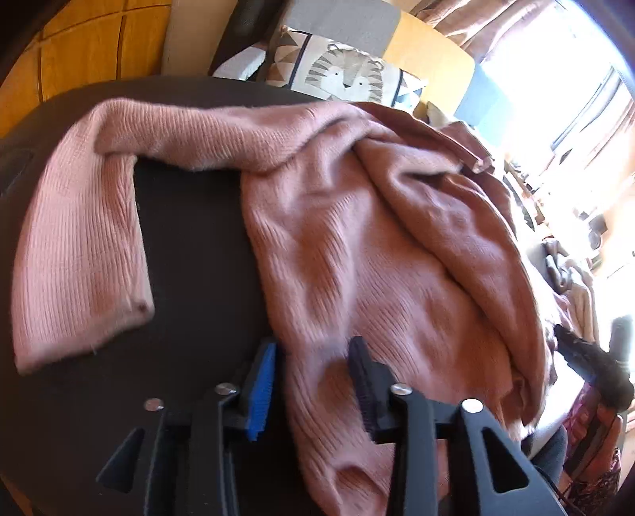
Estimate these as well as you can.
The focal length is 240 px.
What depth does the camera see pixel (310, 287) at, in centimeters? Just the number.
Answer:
12.6
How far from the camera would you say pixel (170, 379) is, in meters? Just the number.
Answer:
0.093
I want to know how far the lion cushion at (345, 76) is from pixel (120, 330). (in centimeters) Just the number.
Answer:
81.1
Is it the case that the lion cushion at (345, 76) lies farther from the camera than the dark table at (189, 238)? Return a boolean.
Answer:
true
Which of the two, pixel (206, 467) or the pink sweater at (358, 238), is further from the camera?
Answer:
pink sweater at (358, 238)
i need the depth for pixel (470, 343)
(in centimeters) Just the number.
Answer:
14.0
